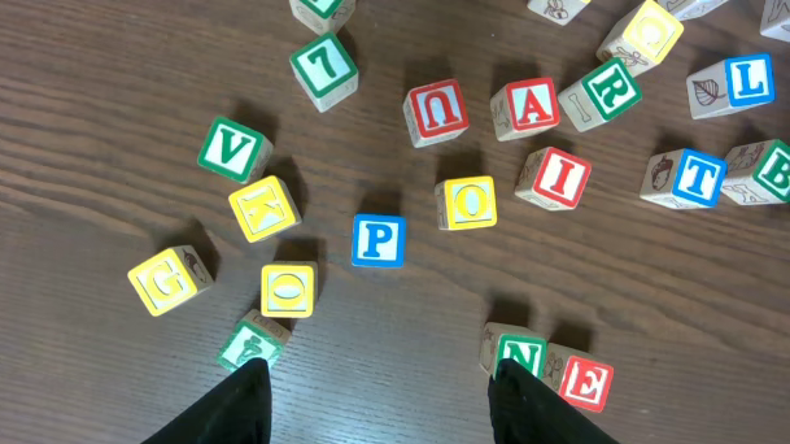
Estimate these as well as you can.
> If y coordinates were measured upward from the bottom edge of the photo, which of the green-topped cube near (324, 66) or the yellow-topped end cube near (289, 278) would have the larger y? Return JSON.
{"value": "the green-topped cube"}
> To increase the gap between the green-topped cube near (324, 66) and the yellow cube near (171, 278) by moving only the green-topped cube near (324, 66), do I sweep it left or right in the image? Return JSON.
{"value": "right"}
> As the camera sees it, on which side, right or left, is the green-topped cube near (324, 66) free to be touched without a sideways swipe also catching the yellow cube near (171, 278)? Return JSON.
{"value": "right"}
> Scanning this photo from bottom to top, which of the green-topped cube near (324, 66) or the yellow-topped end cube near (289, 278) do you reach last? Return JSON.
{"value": "the green-topped cube"}
